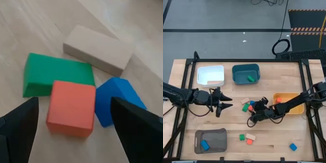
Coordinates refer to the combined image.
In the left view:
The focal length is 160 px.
Tell me the up/down offset of the green block at (x=58, y=75) relative to the end effector's line of sight in the wrist image.
up: 1.0 cm

How far does the blue block at (x=106, y=97) sit to either side of the jaws?
Options: right: 2.6 cm | left: 2.6 cm
right: 2.6 cm

Lateral offset direction of the green block at (x=58, y=75) relative to the TCP: left or right?
Options: left | right
left

How far do I shift left or right to line up with the red-orange cube at (x=70, y=107)?
left: 0.3 cm

Tell me whether the jaws would still fall short of the blue block at (x=106, y=97) once pushed 3 cm along their axis.
Options: Yes | No
No

How far is it, along the gripper's heading, from the fingertips to the green block at (x=58, y=75)?
Options: 5.0 cm | 2.7 cm
2.7 cm

